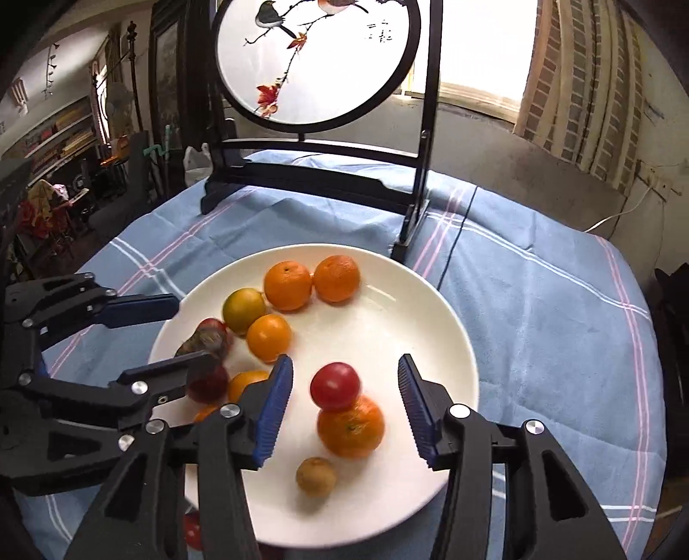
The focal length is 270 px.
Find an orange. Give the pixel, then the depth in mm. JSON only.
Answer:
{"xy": [351, 427], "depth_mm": 142}

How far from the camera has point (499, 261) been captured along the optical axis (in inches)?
12.08

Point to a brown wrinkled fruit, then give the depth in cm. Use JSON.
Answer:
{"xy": [206, 341], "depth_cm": 17.1}

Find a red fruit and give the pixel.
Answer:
(193,531)

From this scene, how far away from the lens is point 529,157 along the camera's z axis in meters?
0.662

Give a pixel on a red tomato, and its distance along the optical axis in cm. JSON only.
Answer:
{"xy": [335, 384], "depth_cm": 13.7}

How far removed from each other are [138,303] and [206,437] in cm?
10.8

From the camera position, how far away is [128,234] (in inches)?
13.62

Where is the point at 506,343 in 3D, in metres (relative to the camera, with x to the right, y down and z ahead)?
(0.157, 0.050, 0.223)

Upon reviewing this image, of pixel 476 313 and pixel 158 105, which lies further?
pixel 158 105

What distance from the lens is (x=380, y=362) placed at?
0.208 metres

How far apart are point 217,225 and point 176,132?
137.4 centimetres

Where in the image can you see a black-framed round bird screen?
(319, 65)

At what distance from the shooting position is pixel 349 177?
33.2 cm

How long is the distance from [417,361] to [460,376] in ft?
0.133

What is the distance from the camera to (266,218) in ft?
1.180

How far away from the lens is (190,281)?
0.278 meters

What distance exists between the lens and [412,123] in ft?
2.679

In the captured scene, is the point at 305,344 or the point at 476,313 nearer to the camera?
the point at 305,344

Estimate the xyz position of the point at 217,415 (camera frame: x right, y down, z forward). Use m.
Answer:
(-0.041, 0.039, 0.071)

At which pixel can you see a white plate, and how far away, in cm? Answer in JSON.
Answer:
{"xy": [388, 276], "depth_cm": 24.5}

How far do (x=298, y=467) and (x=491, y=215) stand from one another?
0.438m
